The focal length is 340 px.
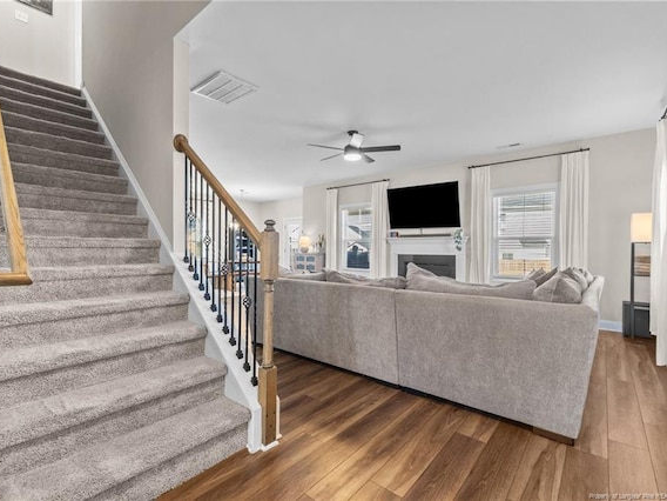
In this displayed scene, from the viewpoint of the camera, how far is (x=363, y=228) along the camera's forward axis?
24.4ft

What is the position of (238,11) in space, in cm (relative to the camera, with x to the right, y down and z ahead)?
(-65, -164, 232)

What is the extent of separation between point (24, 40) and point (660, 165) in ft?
25.9

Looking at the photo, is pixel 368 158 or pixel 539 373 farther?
pixel 368 158

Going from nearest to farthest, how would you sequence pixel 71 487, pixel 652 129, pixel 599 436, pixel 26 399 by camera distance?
1. pixel 71 487
2. pixel 26 399
3. pixel 599 436
4. pixel 652 129

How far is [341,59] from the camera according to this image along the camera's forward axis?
9.35 feet

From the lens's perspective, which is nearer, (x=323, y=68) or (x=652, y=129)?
(x=323, y=68)

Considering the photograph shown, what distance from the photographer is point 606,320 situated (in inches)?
177

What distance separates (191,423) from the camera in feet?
5.59

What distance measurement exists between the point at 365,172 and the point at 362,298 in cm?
466

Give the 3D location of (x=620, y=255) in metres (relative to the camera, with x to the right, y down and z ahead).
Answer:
(3.84, 0.07, 4.42)

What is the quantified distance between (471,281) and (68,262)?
207 inches

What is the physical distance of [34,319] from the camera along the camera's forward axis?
5.58 ft

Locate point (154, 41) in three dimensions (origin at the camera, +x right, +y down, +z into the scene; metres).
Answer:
(-1.50, -1.75, 2.84)

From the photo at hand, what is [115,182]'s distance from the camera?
3088 mm

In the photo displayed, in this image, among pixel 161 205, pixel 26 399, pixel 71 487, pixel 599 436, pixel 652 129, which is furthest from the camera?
pixel 652 129

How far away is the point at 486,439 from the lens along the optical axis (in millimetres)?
1910

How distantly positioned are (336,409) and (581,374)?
57.6 inches

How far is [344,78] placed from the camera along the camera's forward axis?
316cm

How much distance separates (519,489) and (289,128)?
4.27m

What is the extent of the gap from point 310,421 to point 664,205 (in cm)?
390

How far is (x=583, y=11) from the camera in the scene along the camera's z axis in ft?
7.24

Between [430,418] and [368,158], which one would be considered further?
[368,158]
